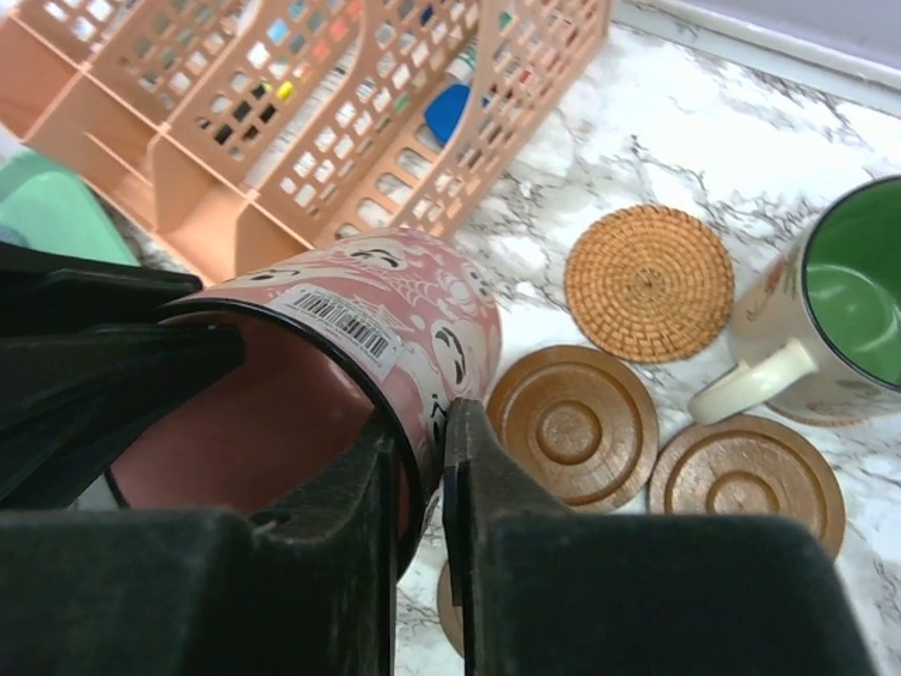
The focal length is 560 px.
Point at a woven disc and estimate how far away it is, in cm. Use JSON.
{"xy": [649, 271], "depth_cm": 36.5}
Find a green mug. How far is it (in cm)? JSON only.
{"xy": [814, 330], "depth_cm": 24.0}
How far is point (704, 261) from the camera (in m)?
0.360
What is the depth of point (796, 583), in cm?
3.3
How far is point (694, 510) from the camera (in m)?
0.333
